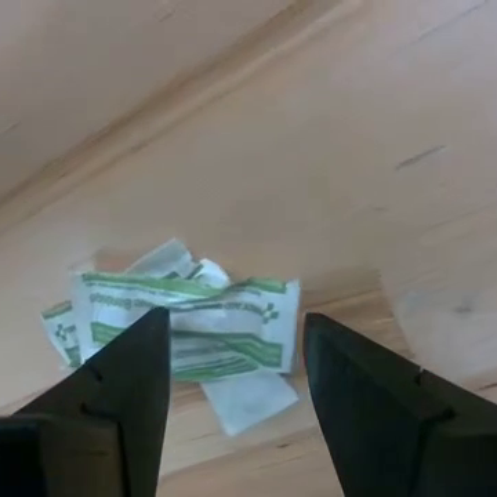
**Is 0.0079 m more than the distance from the fingertips to the packets at 185,332? Answer yes or no.**
No

